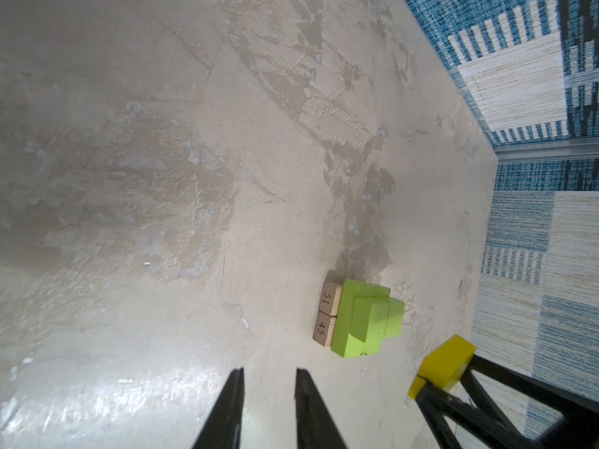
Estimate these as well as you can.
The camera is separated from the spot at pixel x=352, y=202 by 256 mm.
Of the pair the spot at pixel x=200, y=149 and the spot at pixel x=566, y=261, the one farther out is the spot at pixel x=566, y=261.
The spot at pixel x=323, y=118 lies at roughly 215 mm from the camera.
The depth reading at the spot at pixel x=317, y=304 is 234 mm.
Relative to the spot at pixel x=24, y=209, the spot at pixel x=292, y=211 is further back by 108 mm.
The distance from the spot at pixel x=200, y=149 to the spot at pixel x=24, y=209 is 84 mm.
